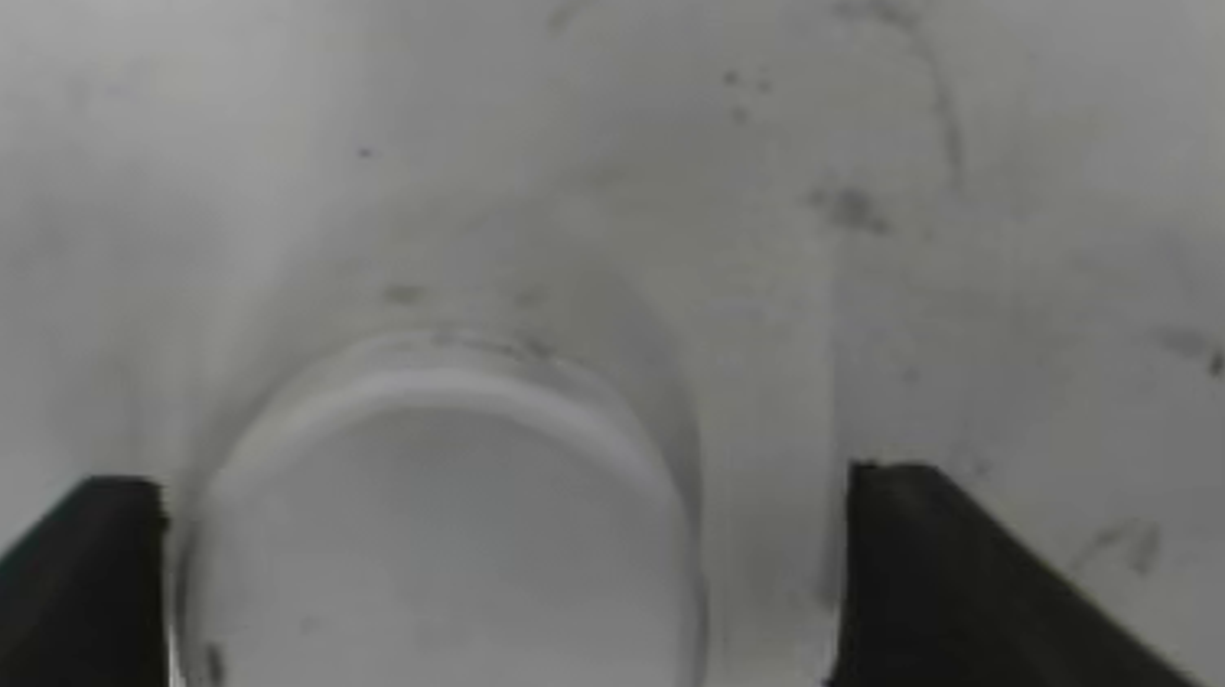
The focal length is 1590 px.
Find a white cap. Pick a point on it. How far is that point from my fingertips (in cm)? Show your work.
Where the fingertips would meet: pixel (507, 588), depth: about 12.1 cm
White cap: pixel (441, 594), depth: about 11.2 cm
Ahead = object depth - fingertip depth = 11.2 - 12.1 = -0.9 cm
Right of the fingertips: about -0.5 cm
Down from the fingertips: about -0.2 cm
Total distance = sqrt(ahead^2 + right^2 + down^2) = sqrt((-0.9)^2 + (-0.5)^2 + (-0.2)^2) = 1.0 cm
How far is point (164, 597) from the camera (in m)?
0.12
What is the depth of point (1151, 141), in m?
0.11
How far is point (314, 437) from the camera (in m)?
0.11
